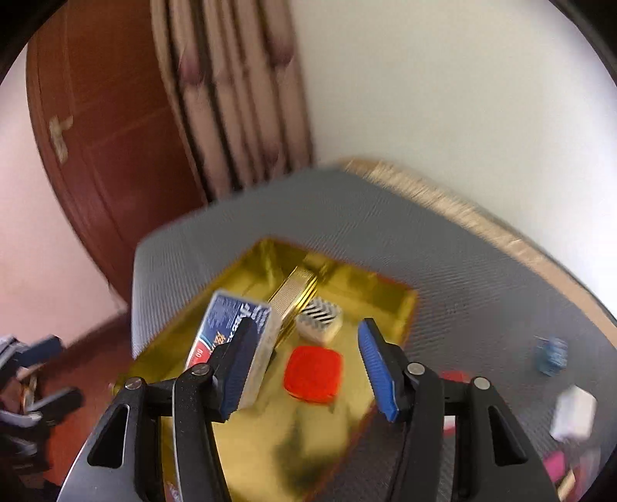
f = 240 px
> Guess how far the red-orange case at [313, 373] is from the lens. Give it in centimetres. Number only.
17.7
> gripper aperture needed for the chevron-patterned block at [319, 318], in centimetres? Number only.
3.8
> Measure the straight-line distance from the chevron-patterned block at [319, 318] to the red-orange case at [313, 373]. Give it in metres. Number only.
0.049
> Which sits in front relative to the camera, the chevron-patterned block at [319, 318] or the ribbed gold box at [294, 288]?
chevron-patterned block
